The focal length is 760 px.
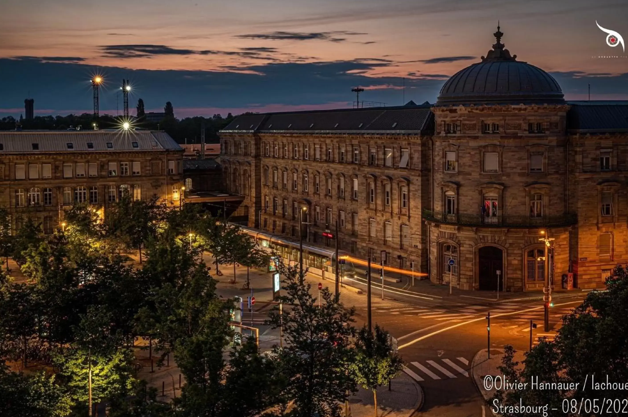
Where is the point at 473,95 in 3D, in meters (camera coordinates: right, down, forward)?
(15.00, -10.57, 71.10)

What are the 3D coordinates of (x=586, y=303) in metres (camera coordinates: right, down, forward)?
(10.04, 3.50, 27.97)

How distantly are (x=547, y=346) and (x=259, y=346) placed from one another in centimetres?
2686

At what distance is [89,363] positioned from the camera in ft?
118

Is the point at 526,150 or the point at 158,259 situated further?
the point at 526,150

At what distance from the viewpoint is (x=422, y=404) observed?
41528mm

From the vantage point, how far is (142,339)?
5397 cm

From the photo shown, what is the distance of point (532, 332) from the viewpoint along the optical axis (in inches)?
2127

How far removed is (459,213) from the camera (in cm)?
7227

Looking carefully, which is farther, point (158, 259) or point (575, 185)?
point (575, 185)

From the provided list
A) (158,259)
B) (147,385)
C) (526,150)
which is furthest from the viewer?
(526,150)

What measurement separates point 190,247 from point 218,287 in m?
6.01

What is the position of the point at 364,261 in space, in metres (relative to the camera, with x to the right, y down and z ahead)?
(5.24, 5.55, 79.19)

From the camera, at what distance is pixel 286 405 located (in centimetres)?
3408

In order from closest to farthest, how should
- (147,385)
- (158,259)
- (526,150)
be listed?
(147,385), (158,259), (526,150)

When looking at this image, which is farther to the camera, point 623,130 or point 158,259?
point 623,130

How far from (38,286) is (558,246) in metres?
45.8

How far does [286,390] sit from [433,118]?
50178mm

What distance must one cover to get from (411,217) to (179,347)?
147ft

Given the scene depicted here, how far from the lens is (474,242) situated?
233 ft

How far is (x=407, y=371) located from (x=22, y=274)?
154 feet

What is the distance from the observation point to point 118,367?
38.2 metres

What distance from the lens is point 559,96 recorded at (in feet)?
233
